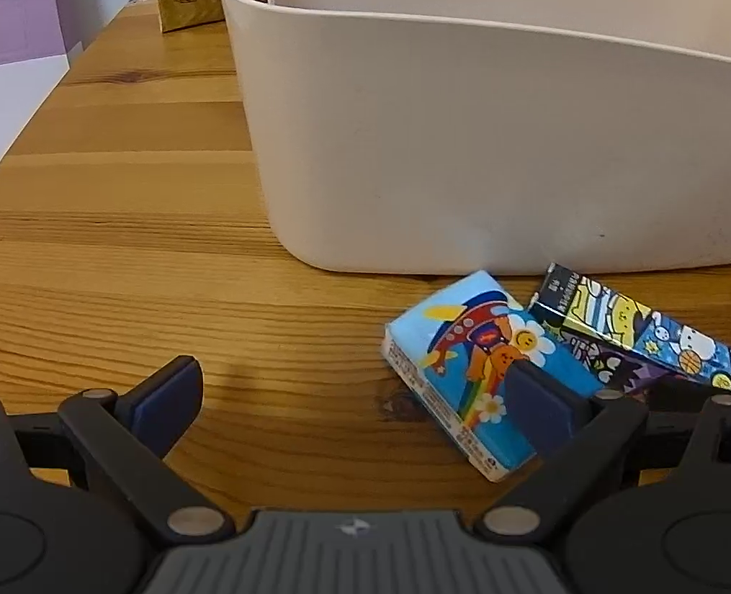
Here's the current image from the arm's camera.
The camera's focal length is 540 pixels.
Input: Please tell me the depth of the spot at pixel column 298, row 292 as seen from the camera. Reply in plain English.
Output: 212 mm or so.
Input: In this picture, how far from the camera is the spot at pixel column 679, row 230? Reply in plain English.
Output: Approximately 185 mm.
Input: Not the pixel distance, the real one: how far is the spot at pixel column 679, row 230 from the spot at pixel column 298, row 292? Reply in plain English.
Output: About 153 mm.
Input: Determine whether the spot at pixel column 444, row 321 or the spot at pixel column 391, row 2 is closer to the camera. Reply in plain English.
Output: The spot at pixel column 444, row 321 is nearer the lens.
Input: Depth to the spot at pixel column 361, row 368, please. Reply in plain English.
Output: Maybe 193 mm.
